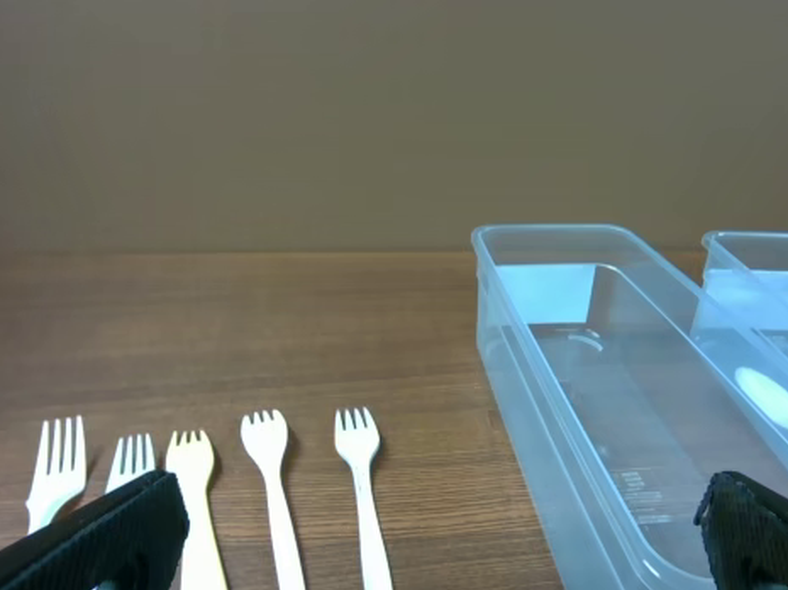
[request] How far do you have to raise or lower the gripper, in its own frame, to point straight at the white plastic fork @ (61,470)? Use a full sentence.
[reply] The up/down offset of the white plastic fork @ (61,470) from the tool axis, in the end effector's frame, is 16.1 centimetres down.
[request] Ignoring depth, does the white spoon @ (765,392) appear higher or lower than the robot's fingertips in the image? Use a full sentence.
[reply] The white spoon @ (765,392) is higher in the image.
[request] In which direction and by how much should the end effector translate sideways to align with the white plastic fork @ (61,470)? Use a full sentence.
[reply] Centering the tool tip on the white plastic fork @ (61,470) calls for a sideways translation of 23.1 centimetres to the left.
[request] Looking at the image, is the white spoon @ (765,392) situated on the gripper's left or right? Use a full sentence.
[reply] In the photo, the white spoon @ (765,392) is found to the right of the gripper.
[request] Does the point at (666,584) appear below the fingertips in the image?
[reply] Yes.
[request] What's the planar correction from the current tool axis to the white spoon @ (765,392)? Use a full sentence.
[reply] To center the white spoon @ (765,392) on the tool axis, the gripper moves 19.0 centimetres to the right and 12.0 centimetres down.
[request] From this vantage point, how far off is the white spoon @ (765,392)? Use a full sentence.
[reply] The white spoon @ (765,392) has a depth from the camera of 32.7 centimetres.
